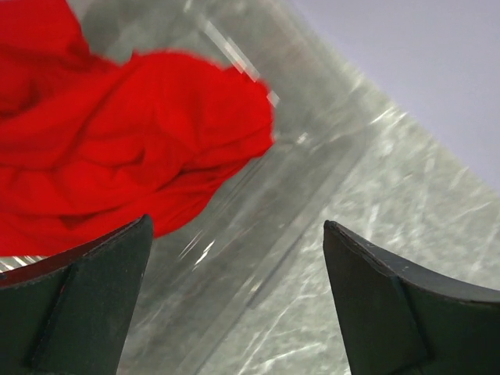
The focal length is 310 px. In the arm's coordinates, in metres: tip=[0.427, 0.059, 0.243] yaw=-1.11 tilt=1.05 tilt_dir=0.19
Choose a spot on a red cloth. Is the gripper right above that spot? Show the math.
Red cloth: pixel (108, 144)
Where the gripper would land: (168, 223)
Gap right in the image ≈ -0.062 m
Gap up in the image ≈ 0.073 m
Image right, in the arm's axes = (cos(yaw), sin(yaw)) = (cos(-1.11), sin(-1.11)) = (0.445, -0.896)
Image up, in the arm's axes = (-sin(yaw), cos(yaw)) = (0.896, 0.445)
Move = gap right · image right + gap up · image up = -0.062 · (0.445, -0.896) + 0.073 · (0.896, 0.445) = (0.038, 0.088) m
Goal = tip + move = (0.427, 0.059) + (0.038, 0.088) = (0.465, 0.147) m
Length of the move = √(0.038² + 0.088²) = 0.096 m
Lined up (within 0.02 m)? 0.096 ≥ 0.02, so no
